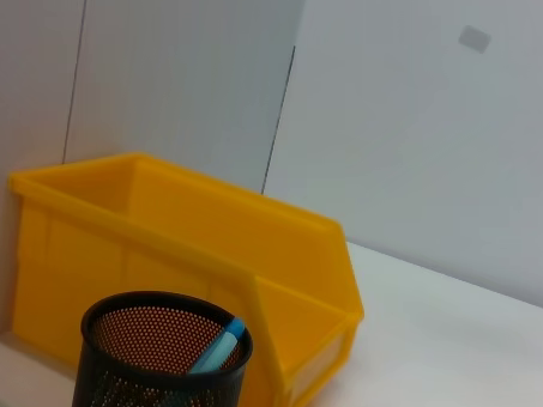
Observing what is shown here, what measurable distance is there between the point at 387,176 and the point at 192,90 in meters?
0.30

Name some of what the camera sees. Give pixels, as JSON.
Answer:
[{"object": "yellow bin", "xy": [185, 238]}]

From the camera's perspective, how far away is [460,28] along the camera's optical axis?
0.80 m

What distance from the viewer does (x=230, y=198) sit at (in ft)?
1.83

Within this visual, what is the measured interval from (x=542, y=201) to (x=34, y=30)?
0.58m

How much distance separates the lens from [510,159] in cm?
81.2

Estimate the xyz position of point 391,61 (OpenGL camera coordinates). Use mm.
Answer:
(137, 162, -832)

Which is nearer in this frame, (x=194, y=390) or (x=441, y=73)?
(x=194, y=390)

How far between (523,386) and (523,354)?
0.222 ft

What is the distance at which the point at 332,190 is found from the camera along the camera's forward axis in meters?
0.89

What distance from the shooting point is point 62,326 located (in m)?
0.49

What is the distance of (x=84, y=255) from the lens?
46.5 centimetres

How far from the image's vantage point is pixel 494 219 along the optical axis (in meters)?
0.83

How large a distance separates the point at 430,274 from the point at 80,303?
1.567 feet

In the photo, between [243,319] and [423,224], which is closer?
[243,319]

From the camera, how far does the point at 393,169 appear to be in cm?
86.0

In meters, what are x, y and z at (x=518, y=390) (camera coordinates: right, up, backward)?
(0.202, -0.154, -0.612)

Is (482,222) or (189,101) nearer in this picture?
(189,101)
